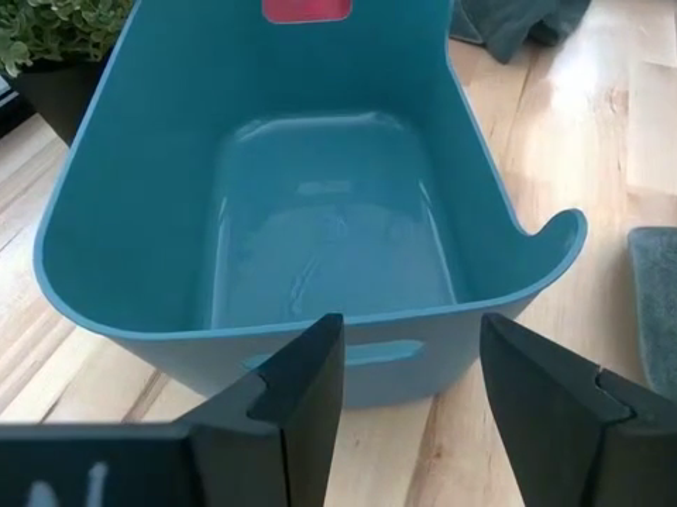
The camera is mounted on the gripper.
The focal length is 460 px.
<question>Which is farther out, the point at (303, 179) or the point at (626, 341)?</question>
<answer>the point at (303, 179)</answer>
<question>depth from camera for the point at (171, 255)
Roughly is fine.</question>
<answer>26 centimetres</answer>
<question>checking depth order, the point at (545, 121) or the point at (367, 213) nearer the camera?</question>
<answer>the point at (367, 213)</answer>
